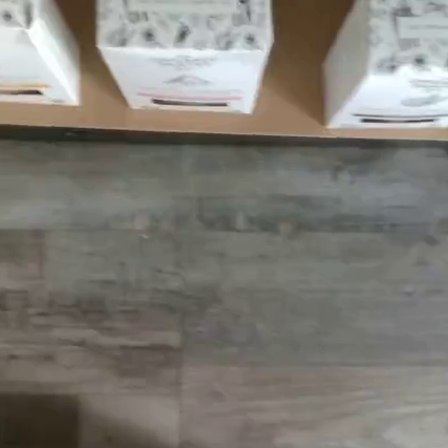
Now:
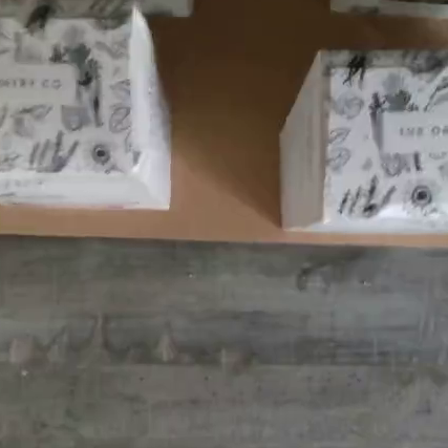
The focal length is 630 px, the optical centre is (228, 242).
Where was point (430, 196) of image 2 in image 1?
[424, 61]
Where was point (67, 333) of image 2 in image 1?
[174, 209]
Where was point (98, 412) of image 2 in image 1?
[195, 264]
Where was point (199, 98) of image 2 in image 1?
hidden
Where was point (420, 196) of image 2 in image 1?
[418, 61]
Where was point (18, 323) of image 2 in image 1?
[140, 203]
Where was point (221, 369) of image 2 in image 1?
[280, 235]
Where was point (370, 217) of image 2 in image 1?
[392, 72]
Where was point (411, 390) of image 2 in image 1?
[412, 250]
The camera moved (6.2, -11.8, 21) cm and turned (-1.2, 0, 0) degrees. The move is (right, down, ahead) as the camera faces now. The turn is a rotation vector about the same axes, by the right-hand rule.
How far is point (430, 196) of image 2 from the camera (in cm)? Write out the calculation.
Same point in image 1: (424, 61)
Lens distortion: small
Without the rotation = (424, 61) rotated by (1.2, 0, 0) degrees = (425, 47)
Parallax in y = 47 - 196 = -149 px
Pixels from centre = 47 - 242 = -195 px
Depth = (focal length * move down - pixels from centre * move ahead) / parallax = (630 * (-11.8) - (-195) * 21) / (-149) = (-7434 - (-4095)) / (-149) = -3339 / (-149) = 22.4 cm
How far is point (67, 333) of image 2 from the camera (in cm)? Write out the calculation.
Same point in image 1: (174, 209)
Lens distortion: small
Without the rotation = (174, 209) rotated by (1.2, 0, 0) degrees = (174, 196)
Parallax in y = 196 - 333 = -137 px
Pixels from centre = 196 - 242 = -46 px
Depth = (focal length * move down - pixels from centre * move ahead) / parallax = (630 * (-11.8) - (-46) * 21) / (-137) = (-7434 - (-966)) / (-137) = -6468 / (-137) = 47.2 cm
